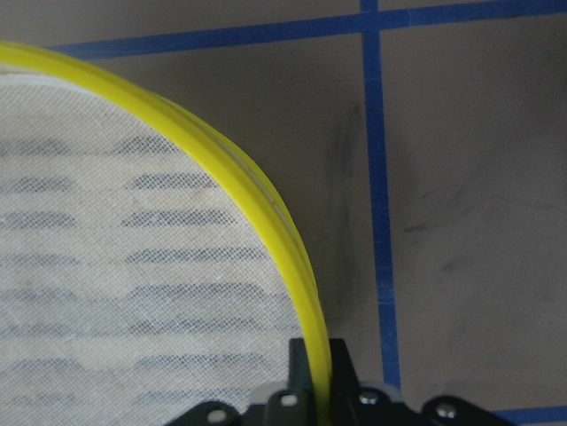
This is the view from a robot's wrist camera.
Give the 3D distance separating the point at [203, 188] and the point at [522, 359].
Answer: 21.2 centimeters
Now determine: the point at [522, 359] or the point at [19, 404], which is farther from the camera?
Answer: the point at [522, 359]
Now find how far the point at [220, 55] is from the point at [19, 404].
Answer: 20.0 centimeters
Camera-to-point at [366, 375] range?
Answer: 24.6 centimeters
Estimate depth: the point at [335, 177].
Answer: 23.5 centimeters
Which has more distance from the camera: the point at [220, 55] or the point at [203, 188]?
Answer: the point at [220, 55]
